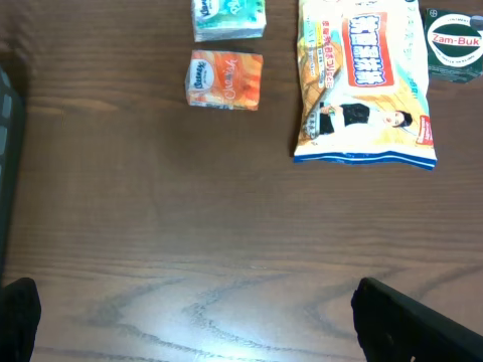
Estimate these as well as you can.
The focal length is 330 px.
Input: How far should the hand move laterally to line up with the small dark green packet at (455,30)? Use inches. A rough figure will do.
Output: 10 inches to the right.
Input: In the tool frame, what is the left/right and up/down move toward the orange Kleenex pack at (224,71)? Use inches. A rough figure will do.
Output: 1 inch to the right, 1 inch up.
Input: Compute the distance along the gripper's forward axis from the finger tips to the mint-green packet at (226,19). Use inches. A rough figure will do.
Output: 12 inches.
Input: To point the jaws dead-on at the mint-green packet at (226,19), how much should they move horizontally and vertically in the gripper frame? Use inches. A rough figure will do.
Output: Go 1 inch to the right and 3 inches up.
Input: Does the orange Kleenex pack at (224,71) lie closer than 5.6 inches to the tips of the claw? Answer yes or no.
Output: No.
